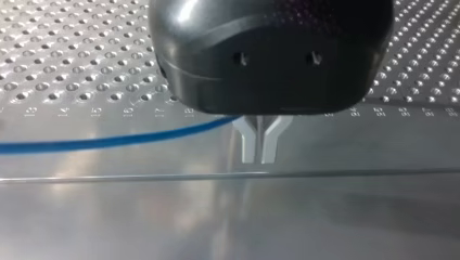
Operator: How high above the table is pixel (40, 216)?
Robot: 0.0 cm
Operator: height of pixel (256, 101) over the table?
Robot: 9.5 cm
